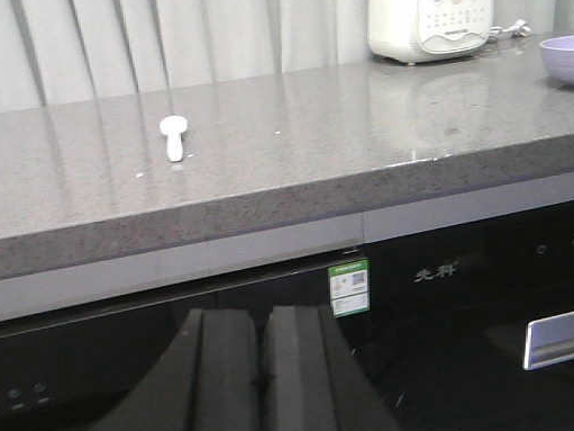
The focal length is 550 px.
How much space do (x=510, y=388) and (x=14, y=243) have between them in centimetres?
63.5

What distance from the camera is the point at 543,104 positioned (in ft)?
2.39

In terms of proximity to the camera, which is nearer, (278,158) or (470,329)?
(278,158)

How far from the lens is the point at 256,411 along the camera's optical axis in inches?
3.40

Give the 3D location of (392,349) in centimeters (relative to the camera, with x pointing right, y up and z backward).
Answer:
(12.6, -16.1, -67.7)

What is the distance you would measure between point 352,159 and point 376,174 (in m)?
0.04

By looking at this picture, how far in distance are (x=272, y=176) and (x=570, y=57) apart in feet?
1.45

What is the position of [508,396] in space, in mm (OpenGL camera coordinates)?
(293, -240, -762)

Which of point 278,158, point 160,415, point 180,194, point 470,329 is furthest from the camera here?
point 470,329

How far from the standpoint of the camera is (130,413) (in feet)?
0.27

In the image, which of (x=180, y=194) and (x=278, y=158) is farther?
(x=278, y=158)

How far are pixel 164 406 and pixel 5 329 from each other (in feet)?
1.73

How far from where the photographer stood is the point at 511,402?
767mm

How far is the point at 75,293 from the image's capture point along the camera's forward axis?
1.793ft

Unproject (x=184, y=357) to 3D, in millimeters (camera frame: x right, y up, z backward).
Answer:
(-18, -25, -98)

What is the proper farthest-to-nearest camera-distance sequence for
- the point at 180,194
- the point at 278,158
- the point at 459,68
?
the point at 459,68
the point at 278,158
the point at 180,194

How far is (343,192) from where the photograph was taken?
22.59 inches

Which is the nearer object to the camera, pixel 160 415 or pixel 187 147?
pixel 160 415

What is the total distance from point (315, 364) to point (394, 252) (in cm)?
54.6

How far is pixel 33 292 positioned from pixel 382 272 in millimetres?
369

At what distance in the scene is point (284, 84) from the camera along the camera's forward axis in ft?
3.37

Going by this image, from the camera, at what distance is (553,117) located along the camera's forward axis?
26.27 inches

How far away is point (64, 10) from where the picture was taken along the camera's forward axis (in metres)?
1.01
